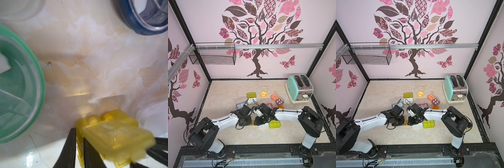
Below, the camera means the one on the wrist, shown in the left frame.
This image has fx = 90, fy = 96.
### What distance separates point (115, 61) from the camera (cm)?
9.4 cm

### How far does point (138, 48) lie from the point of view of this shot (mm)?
100 mm

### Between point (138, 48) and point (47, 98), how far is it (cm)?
10.1 cm

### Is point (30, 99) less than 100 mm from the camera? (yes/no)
Yes

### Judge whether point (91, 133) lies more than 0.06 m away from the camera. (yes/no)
Yes

